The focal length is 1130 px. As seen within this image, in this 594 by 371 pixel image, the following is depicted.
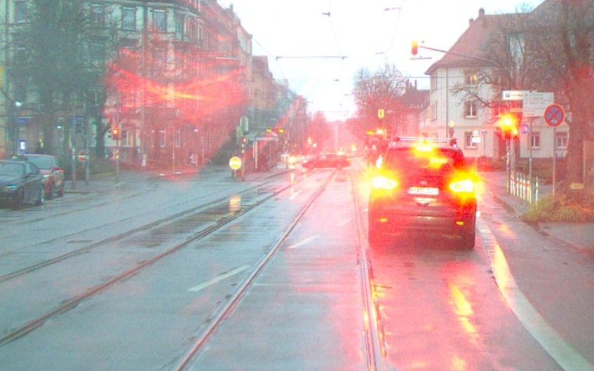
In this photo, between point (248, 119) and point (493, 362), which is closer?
point (493, 362)

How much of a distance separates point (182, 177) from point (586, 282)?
156 ft

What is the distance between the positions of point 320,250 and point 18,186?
763 inches

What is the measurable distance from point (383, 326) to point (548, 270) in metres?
6.20

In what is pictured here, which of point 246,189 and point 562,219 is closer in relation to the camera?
point 562,219

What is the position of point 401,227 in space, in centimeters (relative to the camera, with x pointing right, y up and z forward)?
(174, -67, 1879)

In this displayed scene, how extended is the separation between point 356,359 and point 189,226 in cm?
5287

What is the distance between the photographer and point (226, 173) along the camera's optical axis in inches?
2413

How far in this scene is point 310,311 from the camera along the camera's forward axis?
11241 mm

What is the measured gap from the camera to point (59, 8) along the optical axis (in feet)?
234

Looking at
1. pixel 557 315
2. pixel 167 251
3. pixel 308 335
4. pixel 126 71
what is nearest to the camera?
pixel 308 335

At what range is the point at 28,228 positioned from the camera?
24889 millimetres

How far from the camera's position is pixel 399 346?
30.4 feet

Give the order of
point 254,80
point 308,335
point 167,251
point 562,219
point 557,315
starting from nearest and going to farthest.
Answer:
1. point 308,335
2. point 557,315
3. point 167,251
4. point 562,219
5. point 254,80

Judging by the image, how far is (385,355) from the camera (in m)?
9.04

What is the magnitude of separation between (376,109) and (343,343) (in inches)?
2077

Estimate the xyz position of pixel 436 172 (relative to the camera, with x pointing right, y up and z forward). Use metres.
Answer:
(2.31, 0.21, 18.69)

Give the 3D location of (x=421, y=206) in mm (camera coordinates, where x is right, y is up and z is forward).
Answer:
(2060, -334, 18667)

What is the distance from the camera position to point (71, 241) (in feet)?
67.3

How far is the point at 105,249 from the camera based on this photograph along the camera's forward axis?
1884 centimetres

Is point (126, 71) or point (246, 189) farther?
point (126, 71)

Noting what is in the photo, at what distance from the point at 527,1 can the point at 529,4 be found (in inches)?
8.4

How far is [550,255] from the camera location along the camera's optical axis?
18.7 meters
